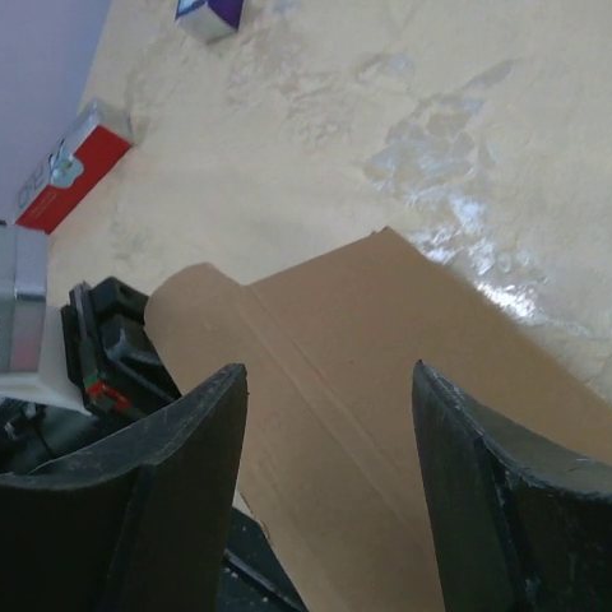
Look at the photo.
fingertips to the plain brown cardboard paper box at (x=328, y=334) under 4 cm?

No.

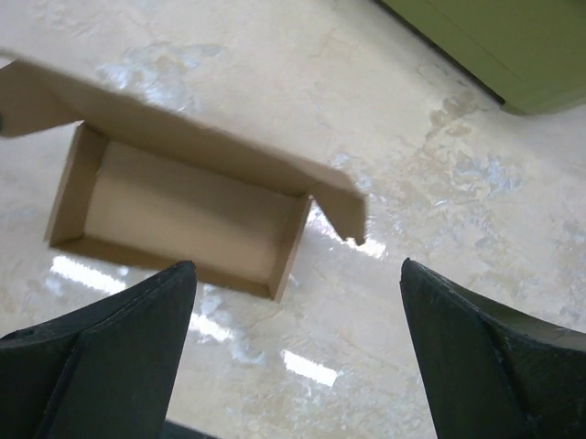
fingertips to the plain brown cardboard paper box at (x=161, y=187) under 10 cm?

No.

